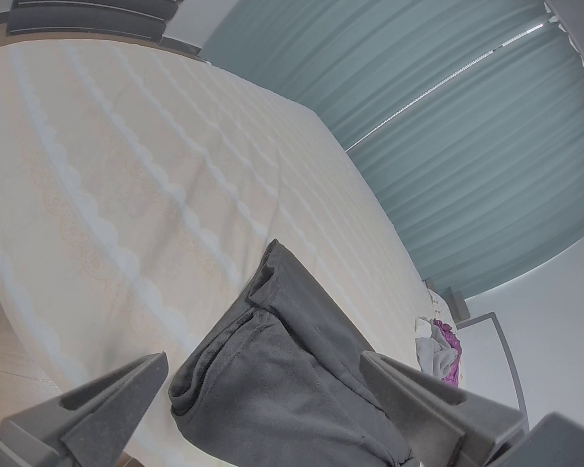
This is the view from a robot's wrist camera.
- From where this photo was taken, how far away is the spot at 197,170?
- Estimated at 22.5 centimeters.
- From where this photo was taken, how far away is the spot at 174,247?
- Estimated at 16.1 centimeters.
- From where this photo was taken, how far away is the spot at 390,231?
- Estimated at 117.5 centimeters.
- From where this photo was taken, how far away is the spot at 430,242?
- Estimated at 162.1 centimeters.
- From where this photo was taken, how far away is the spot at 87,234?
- Estimated at 10.8 centimeters.
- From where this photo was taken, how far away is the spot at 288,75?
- Estimated at 150.8 centimeters.
